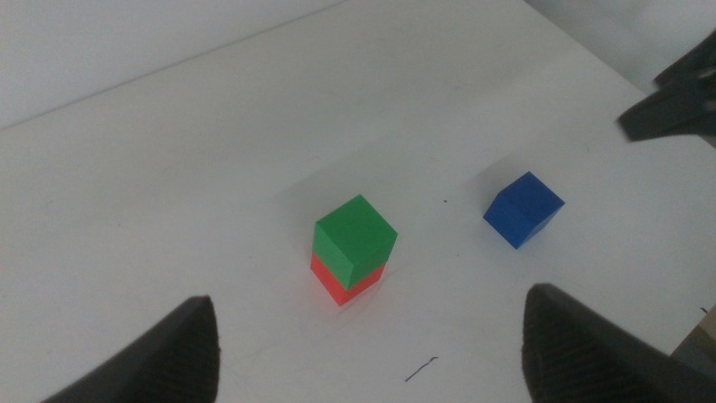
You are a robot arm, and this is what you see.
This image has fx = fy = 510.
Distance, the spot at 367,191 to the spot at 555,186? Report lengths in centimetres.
22.9
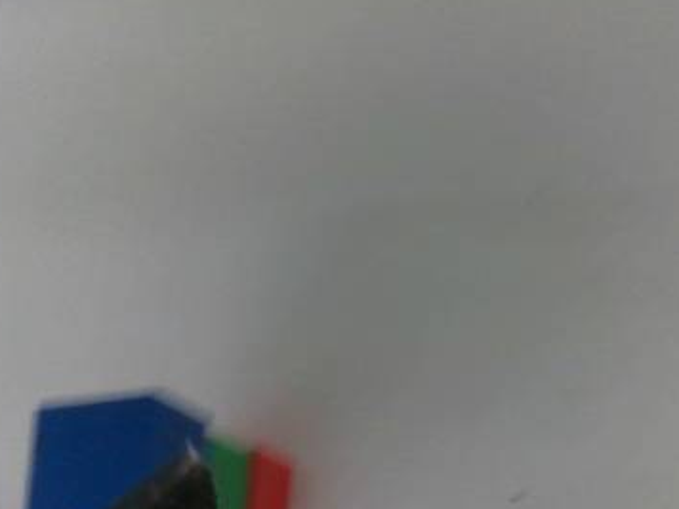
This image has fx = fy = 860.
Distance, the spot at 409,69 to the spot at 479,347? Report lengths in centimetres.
19.8
